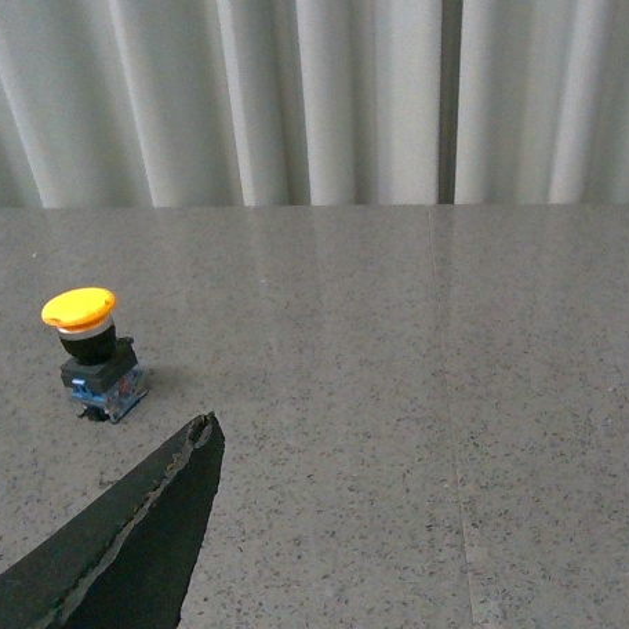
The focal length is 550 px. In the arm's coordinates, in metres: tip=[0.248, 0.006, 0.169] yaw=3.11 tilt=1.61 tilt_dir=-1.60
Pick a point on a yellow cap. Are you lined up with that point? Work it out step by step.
Yellow cap: at (75, 311)
Spot straight below the gripper: below the picture
Offset right in the picture ≈ -0.185 m
Offset up in the picture ≈ 0.192 m
Picture right, in the arm's axes = (cos(yaw), sin(yaw)) = (cos(3.11), sin(3.11)) = (-1.000, 0.032)
Picture up, in the arm's axes = (-sin(yaw), cos(yaw)) = (-0.032, -1.000)
Move = offset right × picture right + offset up × picture up = -0.185 × (-1.000, 0.032) + 0.192 × (-0.032, -1.000) = (0.179, -0.198) m
Goal = tip + move = (0.248, 0.006) + (0.179, -0.198) = (0.427, -0.192) m
Distance to move = √(0.179² + (-0.198)²) = 0.267 m
Lined up (within 0.02 m)? 0.267 ≥ 0.02, so no
